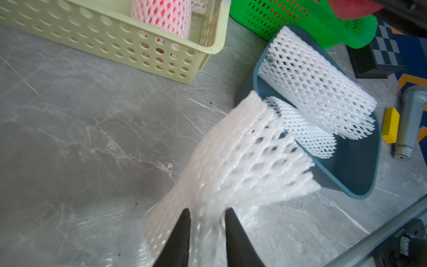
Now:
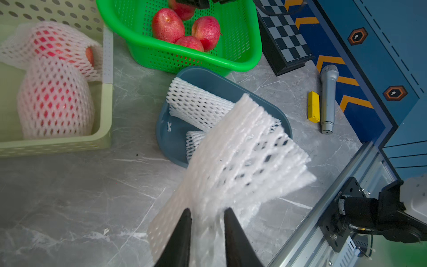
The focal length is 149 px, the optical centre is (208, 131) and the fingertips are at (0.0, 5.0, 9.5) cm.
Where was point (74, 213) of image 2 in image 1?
[145, 136]
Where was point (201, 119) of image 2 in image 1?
[297, 83]
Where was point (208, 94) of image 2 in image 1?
[318, 55]
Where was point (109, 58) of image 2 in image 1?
out of view
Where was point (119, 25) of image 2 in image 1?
out of view
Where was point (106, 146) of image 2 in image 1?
[188, 81]
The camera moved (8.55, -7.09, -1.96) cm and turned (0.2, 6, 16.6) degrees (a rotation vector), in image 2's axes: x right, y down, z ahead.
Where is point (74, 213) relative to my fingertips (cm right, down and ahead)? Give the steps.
In image 1: (145, 136)
Lens distortion: small
Corrected for the turn = (145, 136) rotated by (-0.2, -6, -16.6) degrees = (130, 158)
Parallax in x = 130 - 74 = 56 px
Pixels from centre = 130 - 208 = -78 px
Depth = (focal length · move right - pixels from centre · move ahead) / parallax = (149 · 8.55 - (-78) · (-1.96)) / 56 = (1273.95 - 152.88) / 56 = 1121.07 / 56 = 20.0 cm
Right of the camera ≈ -18.0 cm
Down from the camera ≈ 10.4 cm
Offset = (right, down, depth) - fingertips = (-18.0, 10.4, 20.0) - (0.0, 5.0, 9.5) = (-18.0, 5.4, 10.5) cm
Would closing now pinch that exact spot? no
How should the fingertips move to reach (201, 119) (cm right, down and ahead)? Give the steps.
In image 1: (297, 83)
Lens distortion: small
Corrected for the turn = (297, 83) rotated by (-0.2, -6, -16.6) degrees = (261, 66)
Parallax in x = 261 - 201 = 60 px
Pixels from centre = 261 - 208 = 53 px
Depth = (focal length · move right - pixels from centre · move ahead) / parallax = (149 · 8.55 - 53 · (-1.96)) / 60 = (1273.95 - (-103.88)) / 60 = 1377.83 / 60 = 23.0 cm
Right of the camera = (x - centre x) · depth / focal length = (201 - 208) · 23.0 / 149 = -1.1 cm
Down from the camera = (y - centre y) · depth / focal length = (119 - 131) · 23.0 / 149 = -1.9 cm
Offset = (right, down, depth) - fingertips = (-1.1, -1.9, 23.0) - (0.0, 5.0, 9.5) = (-1.1, -6.9, 13.5) cm
Would closing now pinch that exact spot? no
